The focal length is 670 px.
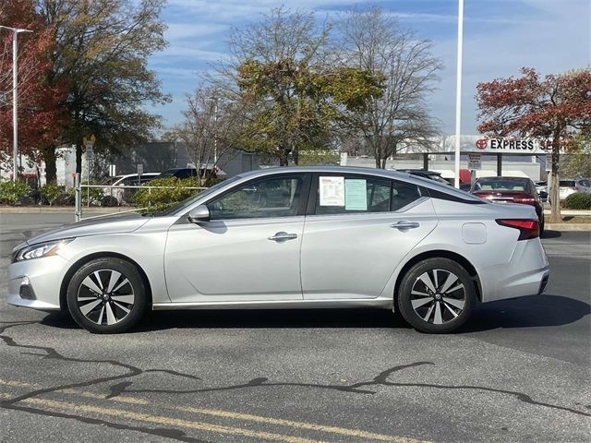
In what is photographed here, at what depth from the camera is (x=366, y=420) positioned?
4.26m

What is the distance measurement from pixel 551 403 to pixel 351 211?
8.39 ft

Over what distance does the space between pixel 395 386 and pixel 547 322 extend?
114 inches

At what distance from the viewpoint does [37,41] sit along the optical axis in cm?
2936

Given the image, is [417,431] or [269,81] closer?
[417,431]

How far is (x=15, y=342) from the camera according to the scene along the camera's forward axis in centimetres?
604

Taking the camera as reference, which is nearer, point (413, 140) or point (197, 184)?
point (197, 184)

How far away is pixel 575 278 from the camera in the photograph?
998 centimetres

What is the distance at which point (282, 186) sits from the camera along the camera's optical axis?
646cm

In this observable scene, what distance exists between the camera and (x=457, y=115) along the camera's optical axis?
2127 cm

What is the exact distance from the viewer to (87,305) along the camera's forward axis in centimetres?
620

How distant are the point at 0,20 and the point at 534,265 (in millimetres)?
28740

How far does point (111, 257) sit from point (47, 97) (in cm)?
2685

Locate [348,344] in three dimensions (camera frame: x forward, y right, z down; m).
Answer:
(6.07, 0.48, 1.11)

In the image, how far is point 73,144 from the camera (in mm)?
35281

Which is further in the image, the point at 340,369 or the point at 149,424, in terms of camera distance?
the point at 340,369

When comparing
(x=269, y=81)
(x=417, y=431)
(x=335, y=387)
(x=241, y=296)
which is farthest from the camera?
(x=269, y=81)

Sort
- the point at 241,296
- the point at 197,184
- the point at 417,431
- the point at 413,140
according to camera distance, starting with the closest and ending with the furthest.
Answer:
the point at 417,431 < the point at 241,296 < the point at 197,184 < the point at 413,140

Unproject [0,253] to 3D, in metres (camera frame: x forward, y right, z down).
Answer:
(12.30, -5.40, 0.58)

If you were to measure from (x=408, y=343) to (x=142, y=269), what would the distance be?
8.29 feet

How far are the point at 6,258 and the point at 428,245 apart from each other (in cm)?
809

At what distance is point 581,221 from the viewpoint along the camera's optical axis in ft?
69.6

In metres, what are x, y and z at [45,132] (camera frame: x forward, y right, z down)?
(31.09, -11.55, -4.12)
